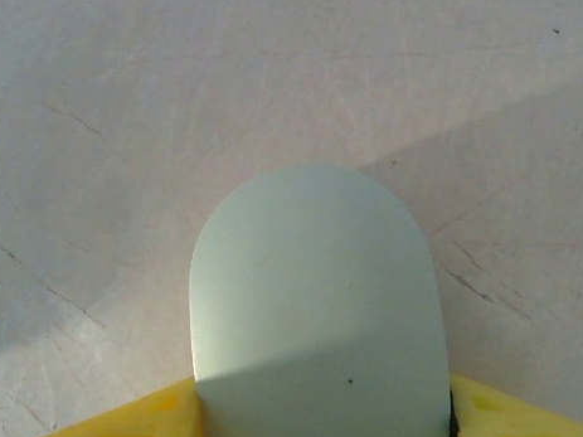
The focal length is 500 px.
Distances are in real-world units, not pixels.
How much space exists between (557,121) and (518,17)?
0.023 metres

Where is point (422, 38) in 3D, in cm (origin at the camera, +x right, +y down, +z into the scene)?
(2.7, -3.7, 10.0)

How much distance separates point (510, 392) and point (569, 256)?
0.094 feet

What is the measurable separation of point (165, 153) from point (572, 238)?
8.6 cm

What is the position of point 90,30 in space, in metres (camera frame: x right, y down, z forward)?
(-0.046, -0.043, 0.116)

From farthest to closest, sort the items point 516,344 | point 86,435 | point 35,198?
point 35,198 → point 516,344 → point 86,435

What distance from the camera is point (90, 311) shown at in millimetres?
112

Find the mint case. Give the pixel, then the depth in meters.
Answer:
[317, 320], 0.077 meters

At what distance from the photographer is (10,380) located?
0.115 m

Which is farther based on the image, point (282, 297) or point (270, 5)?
point (270, 5)

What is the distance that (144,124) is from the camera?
0.367 feet

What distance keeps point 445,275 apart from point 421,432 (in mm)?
33

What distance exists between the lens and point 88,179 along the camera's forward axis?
11.4 cm

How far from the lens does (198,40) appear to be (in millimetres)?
110

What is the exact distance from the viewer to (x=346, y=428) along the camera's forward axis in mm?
75

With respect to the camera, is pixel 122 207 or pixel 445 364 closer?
pixel 445 364

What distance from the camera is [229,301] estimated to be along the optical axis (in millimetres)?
80

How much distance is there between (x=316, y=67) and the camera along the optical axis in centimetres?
10.4
